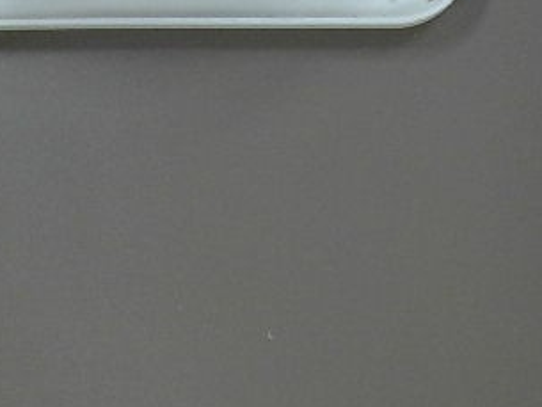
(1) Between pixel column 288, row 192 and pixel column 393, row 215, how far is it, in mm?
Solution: about 48 mm
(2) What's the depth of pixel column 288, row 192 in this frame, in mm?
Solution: about 369 mm
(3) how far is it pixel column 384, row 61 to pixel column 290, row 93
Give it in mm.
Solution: about 45 mm
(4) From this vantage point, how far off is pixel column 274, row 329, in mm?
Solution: about 360 mm
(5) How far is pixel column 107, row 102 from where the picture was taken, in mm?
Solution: about 389 mm
